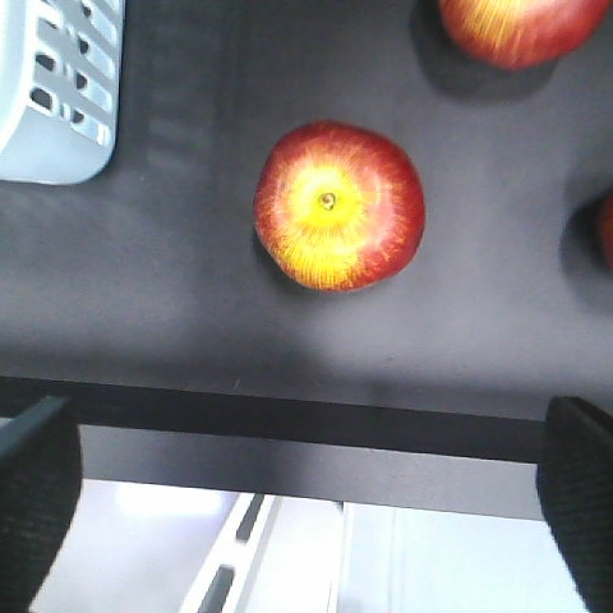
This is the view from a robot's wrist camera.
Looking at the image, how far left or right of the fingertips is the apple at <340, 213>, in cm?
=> 1.0 cm to the right
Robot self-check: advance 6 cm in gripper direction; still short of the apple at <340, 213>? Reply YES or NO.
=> YES
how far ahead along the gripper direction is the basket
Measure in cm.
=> around 11.2 cm
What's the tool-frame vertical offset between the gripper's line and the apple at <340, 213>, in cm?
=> 0.9 cm up
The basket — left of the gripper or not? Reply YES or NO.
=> YES
